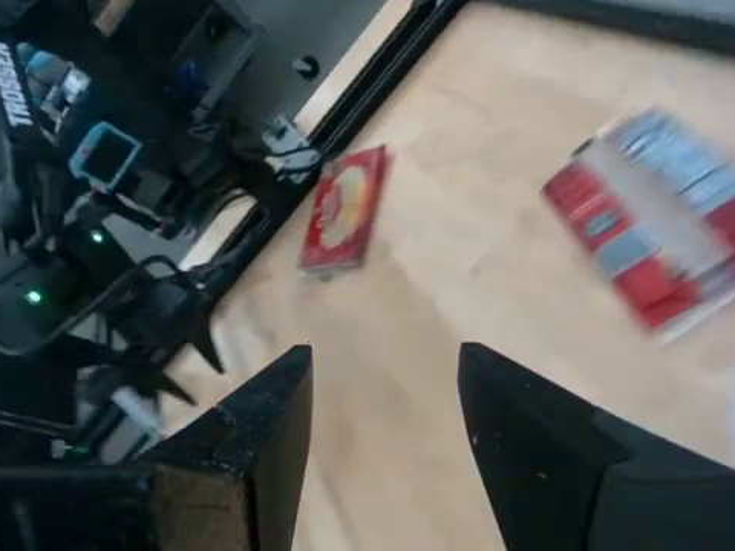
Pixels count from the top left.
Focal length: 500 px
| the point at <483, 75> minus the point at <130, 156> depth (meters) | -1.864 |
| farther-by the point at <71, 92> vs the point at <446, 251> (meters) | 1.722 |
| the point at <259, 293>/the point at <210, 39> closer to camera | point at <259, 293> |
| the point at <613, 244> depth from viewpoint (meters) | 0.383 |
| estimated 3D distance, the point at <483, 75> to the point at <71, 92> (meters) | 2.330 |
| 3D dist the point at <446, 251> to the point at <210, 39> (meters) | 3.209 |
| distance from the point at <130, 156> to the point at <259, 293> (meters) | 2.140 |
